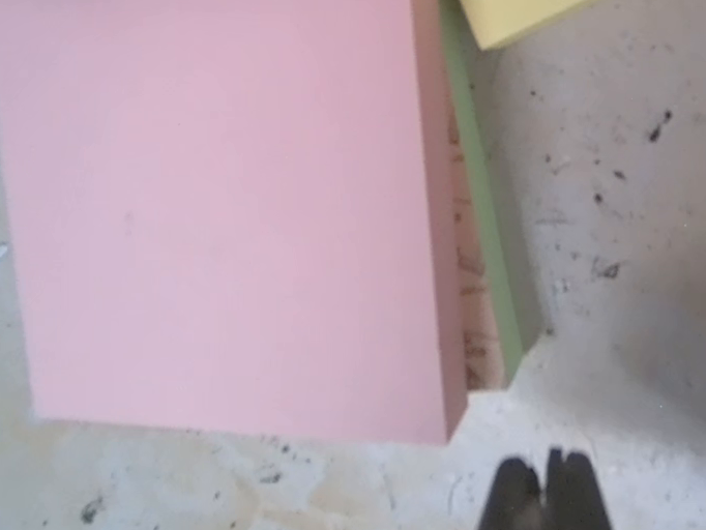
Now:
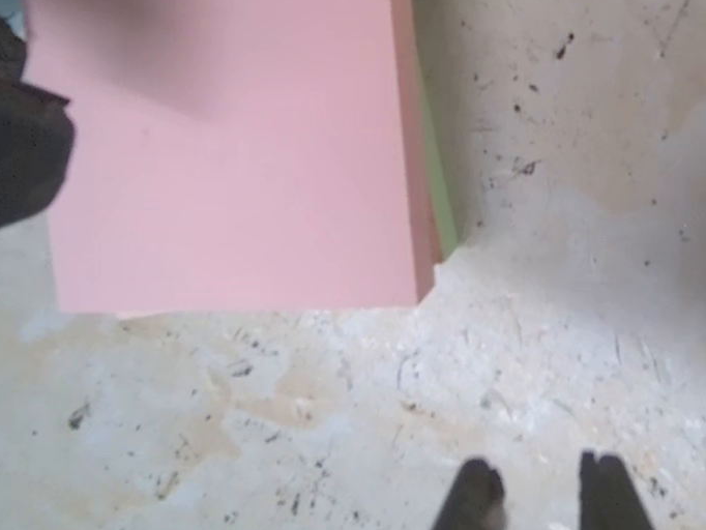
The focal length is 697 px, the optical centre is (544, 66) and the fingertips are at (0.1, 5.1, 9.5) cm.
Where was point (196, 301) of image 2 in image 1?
[186, 419]
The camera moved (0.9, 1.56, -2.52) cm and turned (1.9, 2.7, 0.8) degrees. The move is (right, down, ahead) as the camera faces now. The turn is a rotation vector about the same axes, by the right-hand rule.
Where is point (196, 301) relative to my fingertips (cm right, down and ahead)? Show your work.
Match in image 1: (186, 419)
Lens distortion: small
With the camera's turn undone = (186, 419) rotated by (-1.9, -2.7, -0.8) degrees = (142, 464)
Parallax in y = 464 − 301 = 163 px
Pixels from centre = 464 − 66 = 398 px
Depth = (focal length × move down − pixels from centre × move ahead) / parallax = (697 × 1.56 − 398 × (-2.52)) / 163 = (1087.32 − (-1002.96)) / 163 = 2090.28 / 163 = 12.8 cm
Right of the camera ≈ -6.4 cm
Down from the camera ≈ 4.0 cm
From the fingertips = (right, down, depth) − fingertips = (-6.4, 4.0, 12.8) − (0.1, 5.1, 9.5) = (-6.5, -1.1, 3.3) cm
Between the fingers? no
